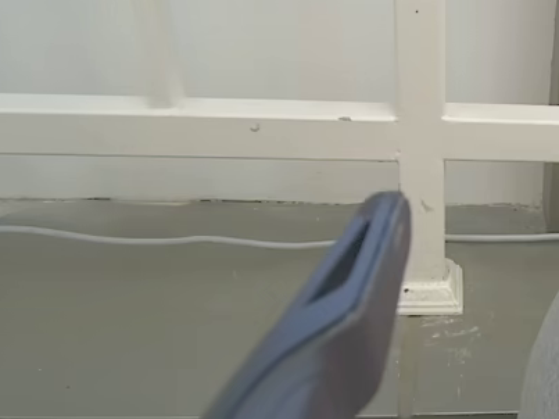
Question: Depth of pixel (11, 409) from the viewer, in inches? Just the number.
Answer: 24.0

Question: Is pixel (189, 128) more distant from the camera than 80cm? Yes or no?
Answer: No.

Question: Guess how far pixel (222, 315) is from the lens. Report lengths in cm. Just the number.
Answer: 67.3

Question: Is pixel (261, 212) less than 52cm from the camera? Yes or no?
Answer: No.

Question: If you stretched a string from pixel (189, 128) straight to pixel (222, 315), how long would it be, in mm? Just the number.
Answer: 177

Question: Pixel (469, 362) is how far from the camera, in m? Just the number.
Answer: 0.563

